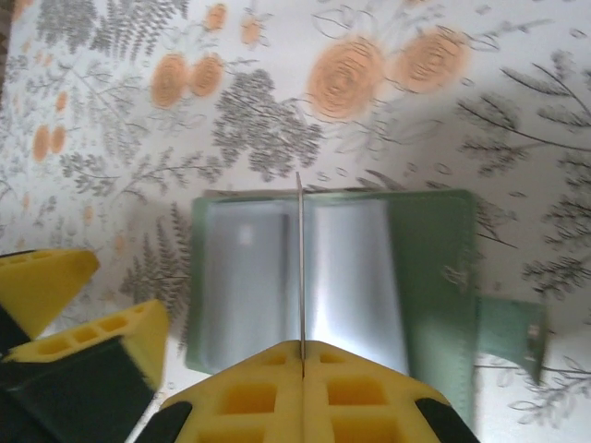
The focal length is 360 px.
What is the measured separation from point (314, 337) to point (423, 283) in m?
0.058

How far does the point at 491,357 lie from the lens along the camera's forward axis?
0.443 ft

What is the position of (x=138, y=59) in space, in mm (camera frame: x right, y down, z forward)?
(-128, -130, 287)

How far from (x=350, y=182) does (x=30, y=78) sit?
0.439 metres

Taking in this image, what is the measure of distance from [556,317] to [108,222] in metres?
0.300

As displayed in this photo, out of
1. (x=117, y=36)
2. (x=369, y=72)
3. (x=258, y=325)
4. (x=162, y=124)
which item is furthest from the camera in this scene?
(x=117, y=36)

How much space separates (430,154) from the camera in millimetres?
154

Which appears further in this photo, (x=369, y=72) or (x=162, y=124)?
(x=162, y=124)

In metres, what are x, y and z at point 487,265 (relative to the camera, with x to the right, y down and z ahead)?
(0.073, 0.017, 0.139)

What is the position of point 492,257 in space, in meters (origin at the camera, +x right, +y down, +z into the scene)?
(0.075, 0.014, 0.138)

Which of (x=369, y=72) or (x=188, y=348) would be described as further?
(x=188, y=348)

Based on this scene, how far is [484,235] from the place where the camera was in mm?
140

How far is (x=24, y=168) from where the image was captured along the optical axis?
403 millimetres

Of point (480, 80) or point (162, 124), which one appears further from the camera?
point (162, 124)

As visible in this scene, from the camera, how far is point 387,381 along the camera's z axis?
0.069m

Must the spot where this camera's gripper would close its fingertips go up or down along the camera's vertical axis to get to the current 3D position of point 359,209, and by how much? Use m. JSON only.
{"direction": "up", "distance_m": 0.041}

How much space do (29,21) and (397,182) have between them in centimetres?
50.5

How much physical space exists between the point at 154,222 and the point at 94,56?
190mm

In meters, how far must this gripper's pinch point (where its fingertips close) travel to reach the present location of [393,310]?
0.074

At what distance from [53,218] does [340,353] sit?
371 millimetres

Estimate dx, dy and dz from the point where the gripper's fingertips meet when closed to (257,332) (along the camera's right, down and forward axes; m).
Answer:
(-0.023, 0.024, 0.100)

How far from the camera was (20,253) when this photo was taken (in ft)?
0.761

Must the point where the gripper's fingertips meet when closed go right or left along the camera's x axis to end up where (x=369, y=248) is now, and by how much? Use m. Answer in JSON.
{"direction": "right", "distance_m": 0.031}

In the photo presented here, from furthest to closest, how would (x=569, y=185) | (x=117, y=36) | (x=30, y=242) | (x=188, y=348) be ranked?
1. (x=30, y=242)
2. (x=117, y=36)
3. (x=188, y=348)
4. (x=569, y=185)

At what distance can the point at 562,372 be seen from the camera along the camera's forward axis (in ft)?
0.403

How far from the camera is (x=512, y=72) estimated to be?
139mm

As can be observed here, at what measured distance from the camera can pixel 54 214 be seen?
0.351 m
